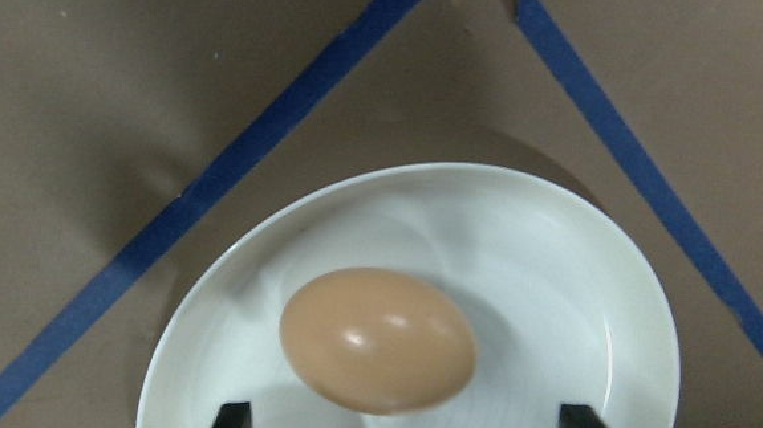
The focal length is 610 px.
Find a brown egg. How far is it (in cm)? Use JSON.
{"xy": [374, 338], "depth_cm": 18.7}
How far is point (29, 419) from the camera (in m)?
0.20
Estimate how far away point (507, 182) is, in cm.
19.3
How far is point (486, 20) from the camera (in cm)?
18.8
